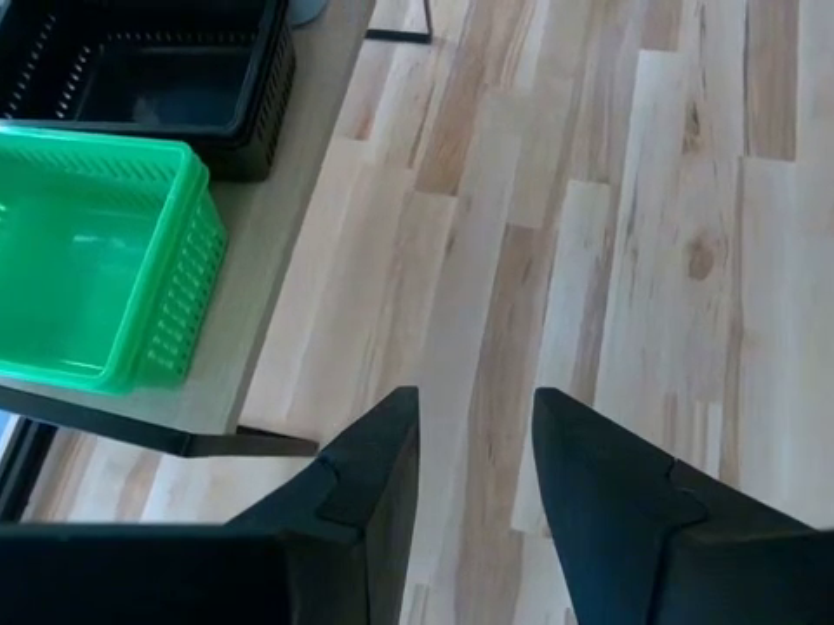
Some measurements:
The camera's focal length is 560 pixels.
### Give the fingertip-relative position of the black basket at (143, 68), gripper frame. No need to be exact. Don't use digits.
eight inches left, three inches up and twelve inches forward

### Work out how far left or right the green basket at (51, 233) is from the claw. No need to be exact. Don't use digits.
nine inches left

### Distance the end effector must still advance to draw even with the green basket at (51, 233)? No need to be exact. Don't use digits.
nine inches

